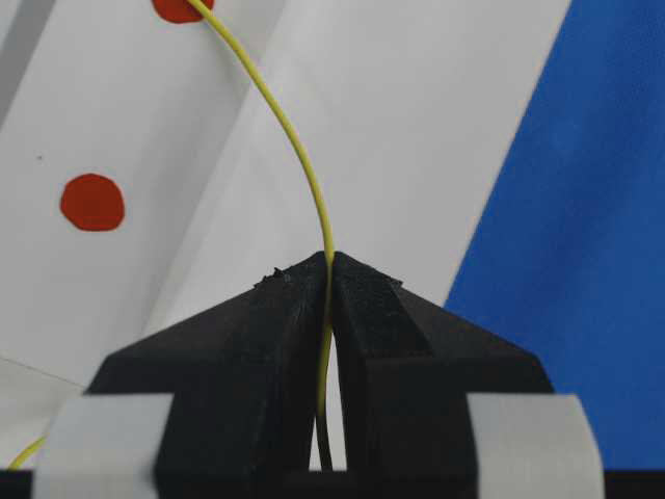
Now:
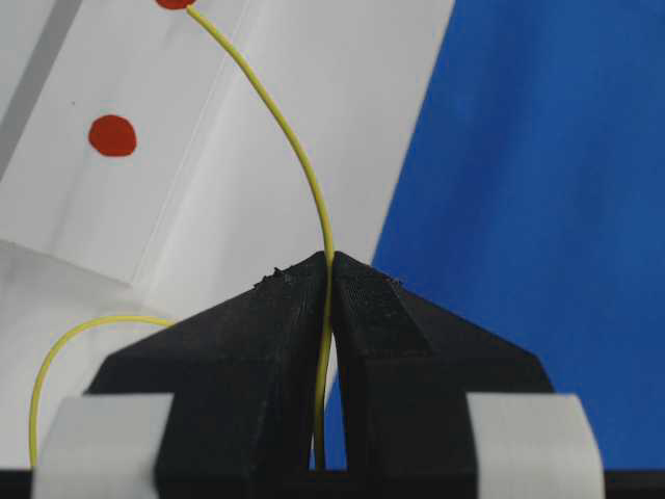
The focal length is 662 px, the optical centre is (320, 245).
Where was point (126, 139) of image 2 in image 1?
[110, 208]
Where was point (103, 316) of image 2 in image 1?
hidden
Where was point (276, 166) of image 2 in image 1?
[311, 225]
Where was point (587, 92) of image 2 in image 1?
out of view
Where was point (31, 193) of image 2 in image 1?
out of view
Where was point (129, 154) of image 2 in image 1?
[114, 227]
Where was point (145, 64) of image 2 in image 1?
[138, 103]
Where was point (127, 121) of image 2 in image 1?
[112, 182]
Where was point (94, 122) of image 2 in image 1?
[67, 183]
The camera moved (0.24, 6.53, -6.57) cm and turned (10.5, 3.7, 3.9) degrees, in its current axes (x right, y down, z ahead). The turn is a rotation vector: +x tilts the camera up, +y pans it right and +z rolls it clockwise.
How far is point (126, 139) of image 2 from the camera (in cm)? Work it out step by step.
Match in image 1: (110, 208)
Lens distortion: small
With the camera's turn undone = (110, 208) rotated by (-10.5, -3.7, -3.9) degrees = (62, 347)
Parallax in y = 347 - 139 = 208 px
Pixels from centre = 347 - 245 = 102 px
Depth = (focal length * move down - pixels from centre * move ahead) / parallax = (662 * 6.53 - 102 * (-6.57)) / 208 = (4322.86 - (-670.14)) / 208 = 4993 / 208 = 24.0 cm
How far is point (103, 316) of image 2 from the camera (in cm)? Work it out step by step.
Match in image 1: hidden, so can't triangulate
Estimated depth ≈ 25.1 cm
